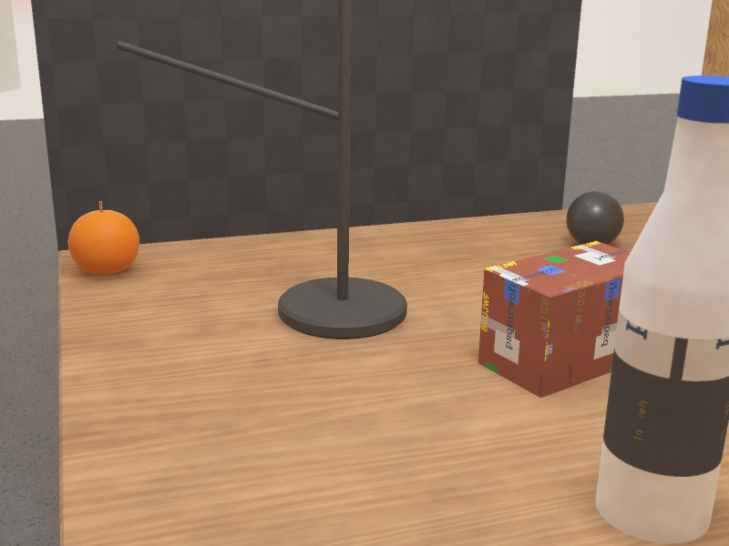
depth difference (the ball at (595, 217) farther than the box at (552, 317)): 290 mm
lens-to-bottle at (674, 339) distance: 422 mm
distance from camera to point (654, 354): 429 mm
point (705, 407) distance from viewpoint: 433 mm
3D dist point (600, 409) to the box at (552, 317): 70 mm
